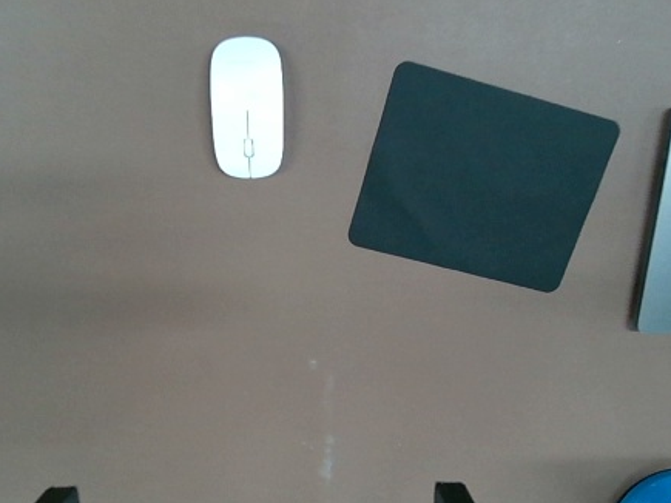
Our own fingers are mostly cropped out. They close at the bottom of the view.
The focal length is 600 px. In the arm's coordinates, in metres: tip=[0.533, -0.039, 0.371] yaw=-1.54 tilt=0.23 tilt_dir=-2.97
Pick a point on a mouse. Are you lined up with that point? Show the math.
Mouse: pixel (247, 65)
Spot straight below the gripper: (270, 204)
Offset right in the picture ≈ -0.013 m
Offset up in the picture ≈ 0.116 m
Picture right, in the arm's axes = (cos(yaw), sin(yaw)) = (cos(-1.54), sin(-1.54)) = (0.031, -1.000)
Picture up, in the arm's axes = (-sin(yaw), cos(yaw)) = (1.000, 0.031)
Move = offset right · picture right + offset up · picture up = -0.013 · (0.031, -1.000) + 0.116 · (1.000, 0.031) = (0.116, 0.017) m
Goal = tip + move = (0.533, -0.039) + (0.116, 0.017) = (0.649, -0.022) m
Distance to move = √(0.116² + 0.017²) = 0.117 m
Lined up (within 0.02 m)? 0.117 ≥ 0.02, so no
